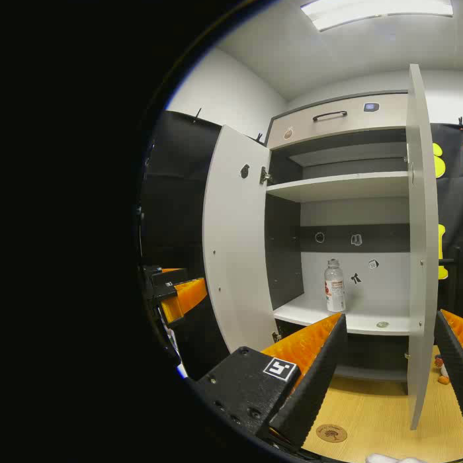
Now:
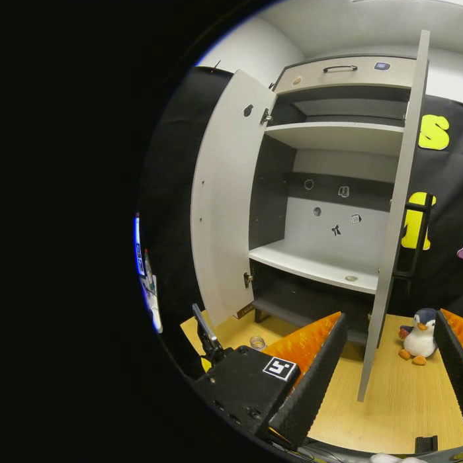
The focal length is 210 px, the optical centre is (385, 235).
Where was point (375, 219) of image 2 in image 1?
[392, 262]
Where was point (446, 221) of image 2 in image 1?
[458, 246]
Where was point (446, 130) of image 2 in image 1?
[440, 156]
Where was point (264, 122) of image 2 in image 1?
[264, 181]
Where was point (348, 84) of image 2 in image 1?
[341, 133]
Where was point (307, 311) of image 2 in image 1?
[344, 360]
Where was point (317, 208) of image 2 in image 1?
[332, 260]
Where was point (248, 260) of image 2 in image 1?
[274, 321]
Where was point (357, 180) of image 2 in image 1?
[367, 226]
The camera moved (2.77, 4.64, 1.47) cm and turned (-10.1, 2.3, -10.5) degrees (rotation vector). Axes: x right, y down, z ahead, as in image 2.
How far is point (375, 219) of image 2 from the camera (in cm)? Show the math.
In image 1: (392, 262)
Lens distortion: small
With the camera's turn undone = (392, 262) rotated by (10.1, -2.3, 10.5) degrees = (382, 225)
Disparity in x = 382 - 375 = 7 px, too small to triangulate
Depth ≈ 79.9 cm
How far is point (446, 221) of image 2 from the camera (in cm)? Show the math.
In image 1: (458, 246)
Lens distortion: small
With the camera's turn undone = (458, 246) rotated by (10.1, -2.3, 10.5) degrees = (449, 221)
Disparity in x = 449 - 446 = 3 px, too small to triangulate
Depth ≈ 103.9 cm
